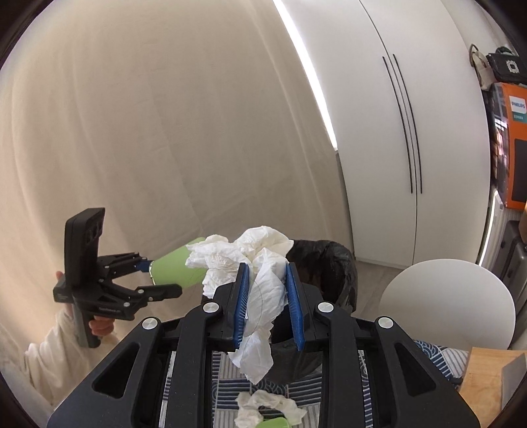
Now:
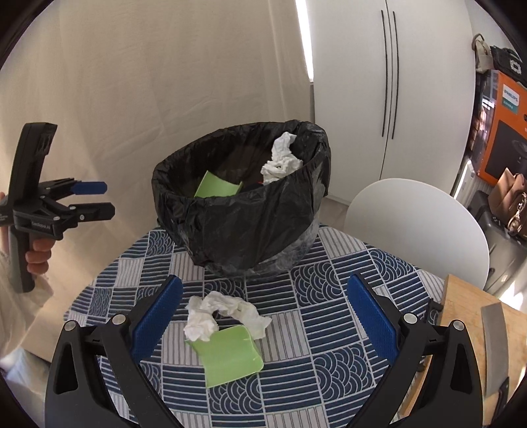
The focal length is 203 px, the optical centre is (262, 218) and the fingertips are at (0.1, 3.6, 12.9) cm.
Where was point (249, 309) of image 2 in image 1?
[289, 403]
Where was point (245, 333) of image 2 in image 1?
[285, 422]
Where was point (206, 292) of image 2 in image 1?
[253, 389]
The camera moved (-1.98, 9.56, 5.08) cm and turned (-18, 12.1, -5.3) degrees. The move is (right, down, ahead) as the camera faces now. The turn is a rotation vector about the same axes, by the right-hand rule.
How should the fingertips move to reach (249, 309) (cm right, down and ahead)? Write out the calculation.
Match in image 1: (289, 403)
Lens distortion: too large to triangulate
Estimated depth ≈ 26.6 cm
Right of the camera ≈ -1.8 cm
Down from the camera ≈ 12.9 cm
From the fingertips = (right, down, depth) - fingertips = (-1.8, 12.9, 26.6) - (0.1, 3.6, 12.9) = (-1.9, 9.3, 13.7) cm
If I closed now, would that point be between the fingertips? no
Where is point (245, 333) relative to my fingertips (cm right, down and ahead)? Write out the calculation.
Match in image 1: (285, 422)
Lens distortion: too large to triangulate
Estimated depth ≈ 21.9 cm
Right of the camera ≈ -2.0 cm
Down from the camera ≈ 13.9 cm
From the fingertips = (right, down, depth) - fingertips = (-2.0, 13.9, 21.9) - (0.1, 3.6, 12.9) = (-2.1, 10.3, 9.0) cm
If I closed now, would that point be between the fingertips? no
